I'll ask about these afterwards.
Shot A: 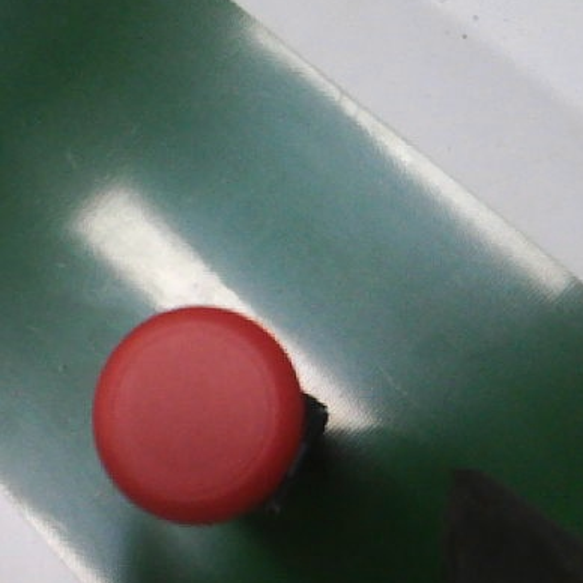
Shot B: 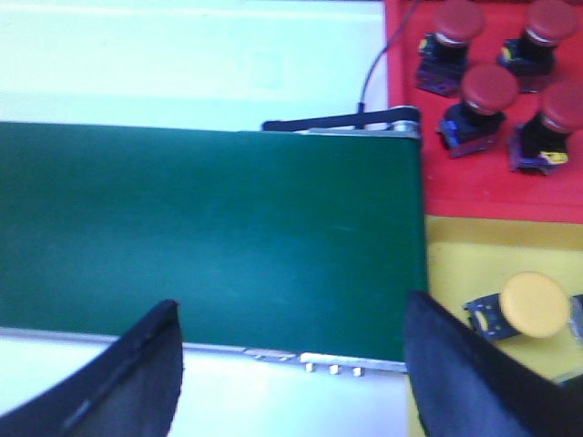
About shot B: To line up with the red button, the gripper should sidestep right.
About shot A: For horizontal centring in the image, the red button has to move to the right.
